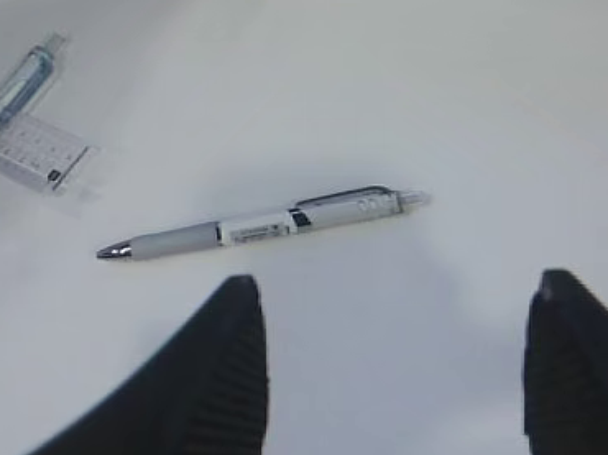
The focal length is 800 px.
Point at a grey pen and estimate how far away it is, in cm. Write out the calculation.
Position in the image: (372, 202)
Endpoints: (99, 257), (420, 193)
Size in the image = sqrt((420 - 99)^2 + (257 - 193)^2) = 327 px
Physical size ≈ 14.8 cm
Depth = focal length * physical size / size in the image = 800 * 14.8 / 327 = 36.2 cm
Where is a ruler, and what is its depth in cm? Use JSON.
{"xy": [32, 153], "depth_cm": 39.3}
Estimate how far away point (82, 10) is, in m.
0.439
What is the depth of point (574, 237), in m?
0.371
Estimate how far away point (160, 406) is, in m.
0.082
